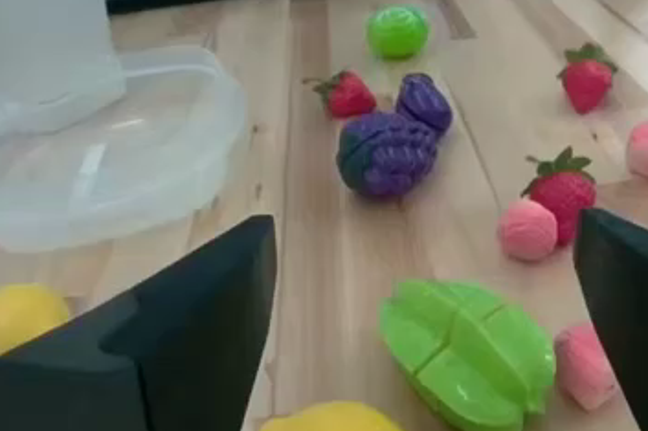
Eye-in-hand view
**Question:** If you cut the photo vertically between the yellow toy lemon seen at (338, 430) and the red strawberry seen at (564, 191), would the red strawberry seen at (564, 191) be on the right-hand piece?
**Answer:** Yes

**Question:** If a flashlight at the red strawberry seen at (564, 191) were aimed straight at the yellow toy lemon, which way across the photo would its beam point, left or right?
**Answer:** Left

**Question:** Would a depth camera at this viewpoint give the red strawberry seen at (564, 191) a greater depth reading than the yellow toy lemon?
**Answer:** Yes

**Question:** If the camera faces along -z, as in OpenGL, which would have the larger z coordinate, the red strawberry seen at (564, 191) or the yellow toy lemon?
**Answer:** The yellow toy lemon

